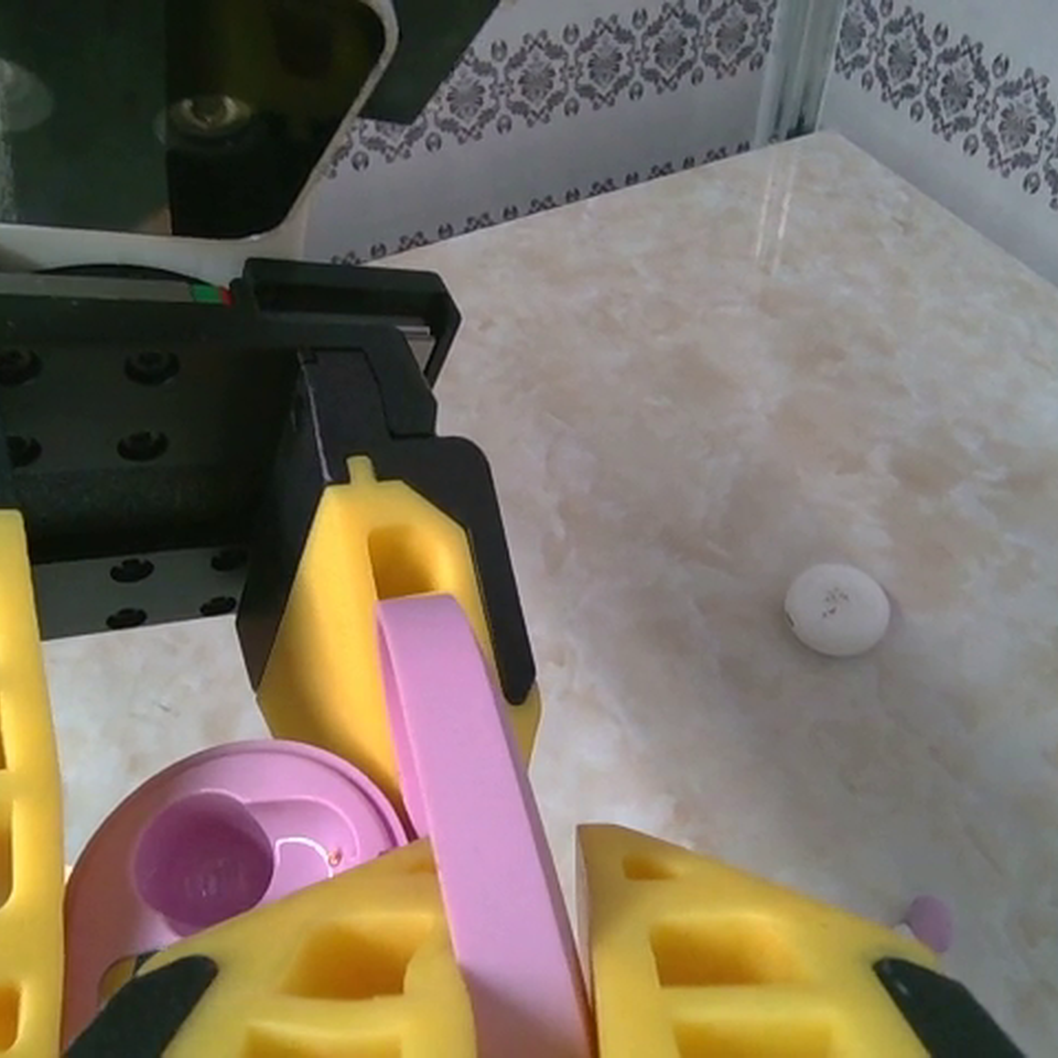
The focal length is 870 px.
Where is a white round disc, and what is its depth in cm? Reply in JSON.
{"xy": [836, 605], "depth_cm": 41.9}
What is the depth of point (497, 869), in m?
0.064
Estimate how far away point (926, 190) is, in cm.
69.0
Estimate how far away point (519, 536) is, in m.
0.478
